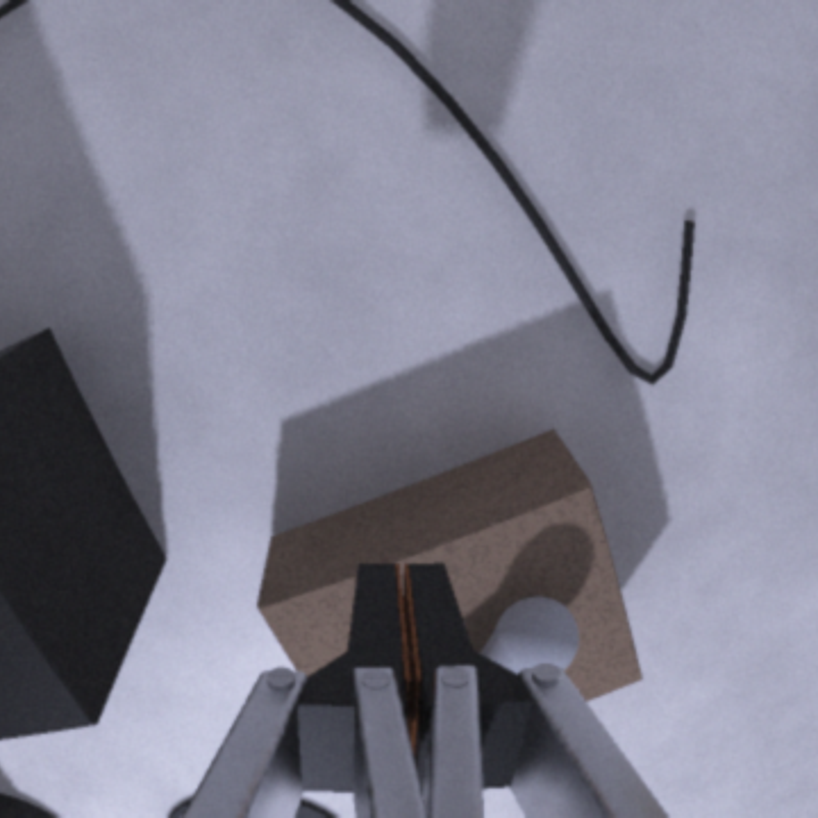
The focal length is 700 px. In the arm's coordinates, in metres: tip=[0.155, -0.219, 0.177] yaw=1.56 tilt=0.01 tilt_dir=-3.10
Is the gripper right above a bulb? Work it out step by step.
Bulb: pixel (535, 635)
Where the gripper would land: (384, 443)
Gap right in the image ≈ 0.039 m
Gap up in the image ≈ -0.030 m
Image right, in the arm's axes = (cos(yaw), sin(yaw)) = (cos(1.56), sin(1.56)) = (0.011, 1.000)
Image up, in the arm's axes = (-sin(yaw), cos(yaw)) = (-1.000, 0.011)
Move = gap right × image right + gap up × image up = 0.039 × (0.011, 1.000) + (-0.030) × (-1.000, 0.011) = (0.030, 0.039) m
New position = tip + move = (0.155, -0.219) + (0.030, 0.039) = (0.185, -0.180) m
Length of the move = √(0.030² + 0.039²) = 0.049 m
Lined up (within 0.02 m)? 0.049 ≥ 0.02, so no
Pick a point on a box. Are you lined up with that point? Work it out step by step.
Box: pixel (489, 548)
Where the gripper would land: (384, 443)
Gap right in the image ≈ 0.028 m
Gap up in the image ≈ -0.015 m
Image right, in the arm's axes = (cos(yaw), sin(yaw)) = (cos(1.56), sin(1.56)) = (0.011, 1.000)
Image up, in the arm's axes = (-sin(yaw), cos(yaw)) = (-1.000, 0.011)
Move = gap right × image right + gap up × image up = 0.028 × (0.011, 1.000) + (-0.015) × (-1.000, 0.011) = (0.015, 0.028) m
New position = tip + move = (0.155, -0.219) + (0.015, 0.028) = (0.170, -0.191) m
Length of the move = √(0.015² + 0.028²) = 0.032 m
Lined up (within 0.02 m)? 0.032 ≥ 0.02, so no
